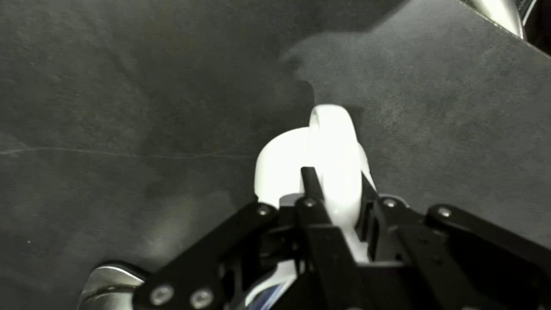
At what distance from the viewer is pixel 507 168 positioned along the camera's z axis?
248mm

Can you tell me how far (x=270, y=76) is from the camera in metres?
0.226

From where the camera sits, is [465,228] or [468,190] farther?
[468,190]

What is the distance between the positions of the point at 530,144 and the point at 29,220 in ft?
1.477

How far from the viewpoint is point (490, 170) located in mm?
250

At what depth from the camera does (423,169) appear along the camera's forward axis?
0.254 m

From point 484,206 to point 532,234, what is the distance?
5.8cm

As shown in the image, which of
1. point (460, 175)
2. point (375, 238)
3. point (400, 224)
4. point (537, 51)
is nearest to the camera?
point (400, 224)

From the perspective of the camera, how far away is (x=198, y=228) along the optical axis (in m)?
0.304

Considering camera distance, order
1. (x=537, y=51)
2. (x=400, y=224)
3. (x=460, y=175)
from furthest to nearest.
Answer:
1. (x=460, y=175)
2. (x=537, y=51)
3. (x=400, y=224)

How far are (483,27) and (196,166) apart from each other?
230mm

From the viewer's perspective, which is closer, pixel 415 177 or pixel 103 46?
pixel 103 46

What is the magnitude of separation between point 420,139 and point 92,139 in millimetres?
265

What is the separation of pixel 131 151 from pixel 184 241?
105mm

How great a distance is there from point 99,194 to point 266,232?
0.241m

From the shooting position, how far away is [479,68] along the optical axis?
0.696ft

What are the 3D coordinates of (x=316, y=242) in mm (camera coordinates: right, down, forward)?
(12, 26, 94)

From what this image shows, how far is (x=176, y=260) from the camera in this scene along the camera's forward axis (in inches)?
3.63

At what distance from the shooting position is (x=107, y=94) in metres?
0.243

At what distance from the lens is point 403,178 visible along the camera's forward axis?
0.260 metres

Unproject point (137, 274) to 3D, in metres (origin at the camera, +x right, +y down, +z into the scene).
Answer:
(-0.145, 0.125, 0.331)

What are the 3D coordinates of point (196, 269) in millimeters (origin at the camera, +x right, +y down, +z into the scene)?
(-22, 32, 88)

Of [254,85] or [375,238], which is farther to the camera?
[254,85]
